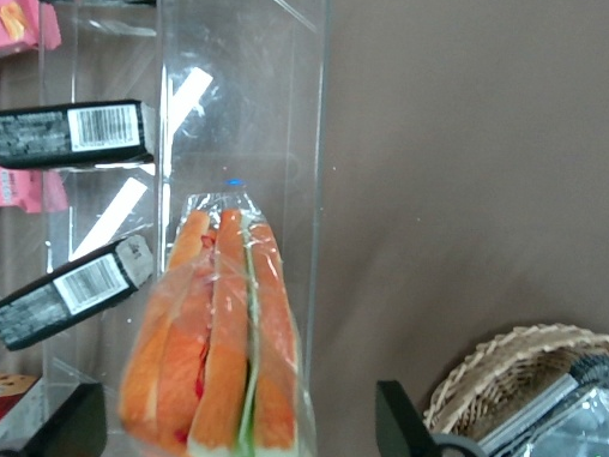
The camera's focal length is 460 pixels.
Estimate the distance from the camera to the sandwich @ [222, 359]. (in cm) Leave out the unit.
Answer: 13.9
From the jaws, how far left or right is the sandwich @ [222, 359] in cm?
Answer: left: 0.6
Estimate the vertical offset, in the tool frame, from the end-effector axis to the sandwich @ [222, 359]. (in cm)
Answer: up: 1.5
